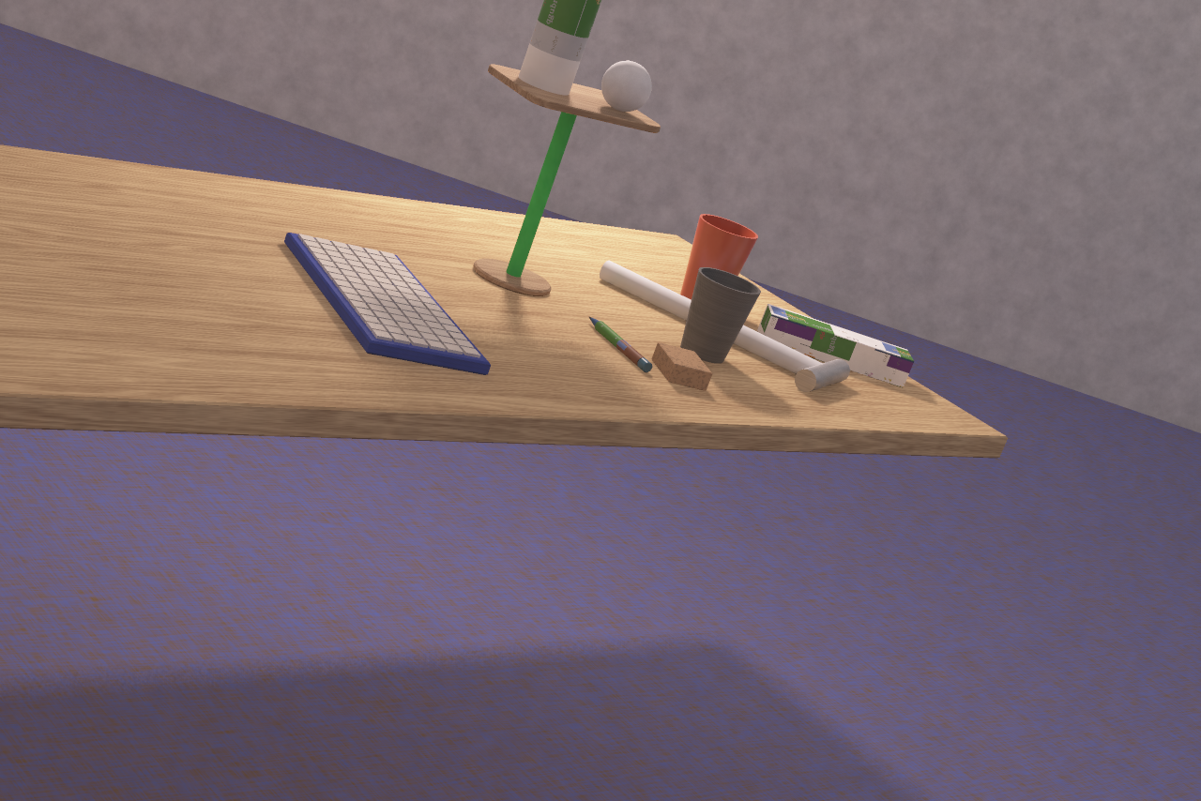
Q1. Along the viewing direction, how far away is pixel (777, 325)?
A1. ~2.5 m

Q2. Along the viewing direction, how far away is the hammer at (746, 338)?
A2. ~2.4 m

Q3. Along the viewing direction, how far away is the ball at (626, 85)?
A3. ~2.3 m

Q4. Along the viewing direction, how far away is the box at (681, 367)?
A4. ~2.2 m

Q5. Along the viewing direction, how far away is the keyboard at (386, 305)?
A5. ~2.1 m

